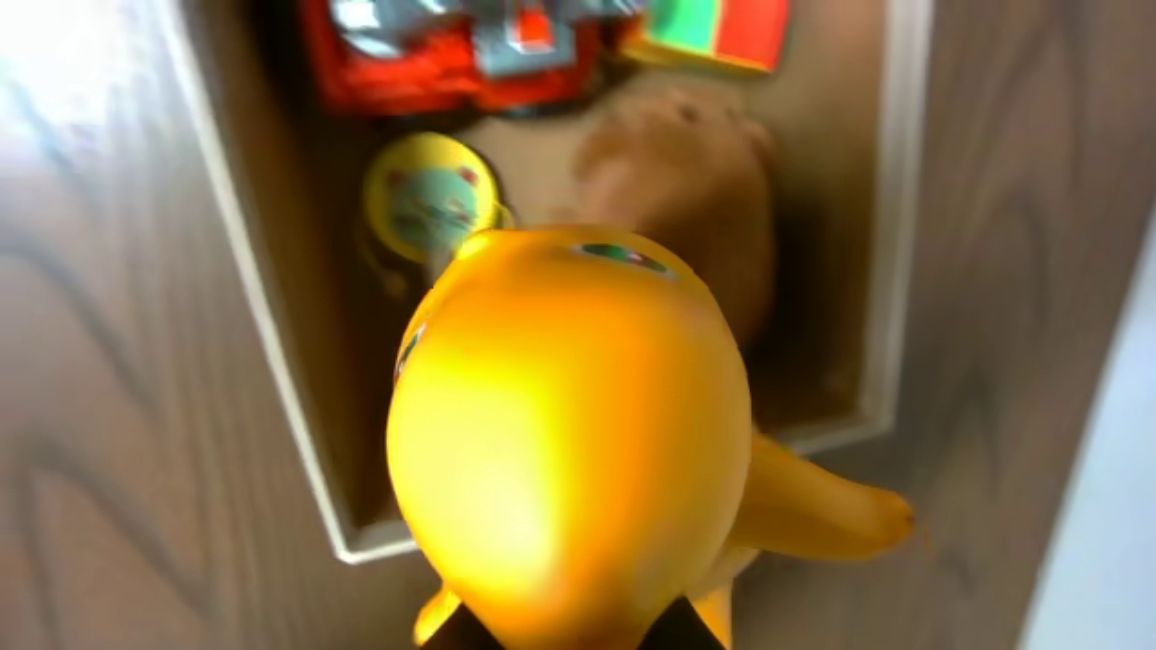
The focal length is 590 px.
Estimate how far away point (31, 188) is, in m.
0.21
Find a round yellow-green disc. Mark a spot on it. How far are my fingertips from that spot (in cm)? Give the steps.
Where the fingertips would meet: pixel (571, 537), depth ≈ 9.5 cm
Round yellow-green disc: pixel (430, 195), depth ≈ 23.5 cm
Forward = object depth - fingertip depth = 23.5 - 9.5 = 14.0 cm
Right of the fingertips ≈ -5.7 cm
Down from the fingertips ≈ -8.6 cm
Total distance = √(forward² + right² + down²) = √(14.0² + (-5.7)² + (-8.6)²) = 17.4 cm
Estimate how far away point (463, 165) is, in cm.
23.3
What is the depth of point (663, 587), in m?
0.07
